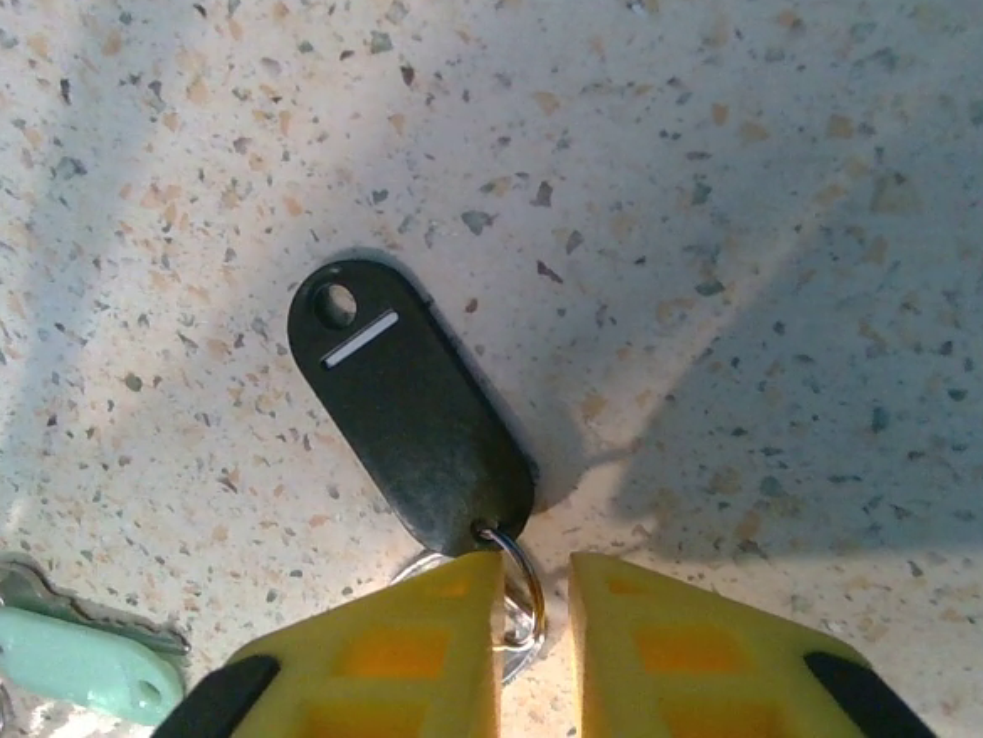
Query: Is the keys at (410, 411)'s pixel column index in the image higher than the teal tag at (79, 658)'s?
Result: yes
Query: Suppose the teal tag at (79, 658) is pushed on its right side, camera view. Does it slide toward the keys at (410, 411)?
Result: no
